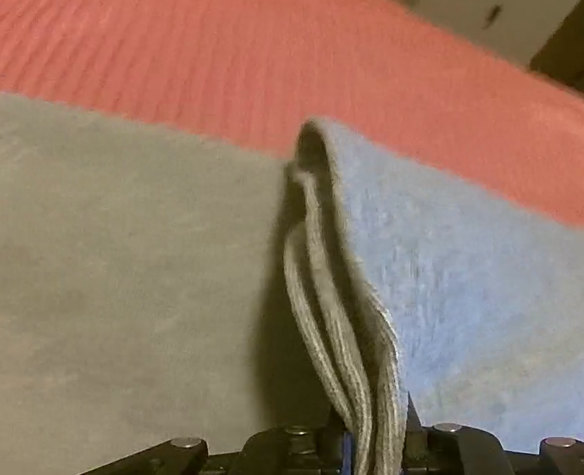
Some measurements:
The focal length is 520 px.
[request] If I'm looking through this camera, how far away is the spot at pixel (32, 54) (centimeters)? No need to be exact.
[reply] The camera is 28 centimeters from the spot at pixel (32, 54).
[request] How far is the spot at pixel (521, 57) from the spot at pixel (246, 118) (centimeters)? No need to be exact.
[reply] Estimated: 148 centimeters.
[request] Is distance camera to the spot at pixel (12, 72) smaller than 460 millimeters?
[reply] yes
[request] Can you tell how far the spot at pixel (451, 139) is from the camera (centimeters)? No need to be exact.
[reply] The depth is 40 centimeters.
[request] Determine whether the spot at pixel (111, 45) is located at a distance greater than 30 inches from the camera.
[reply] no
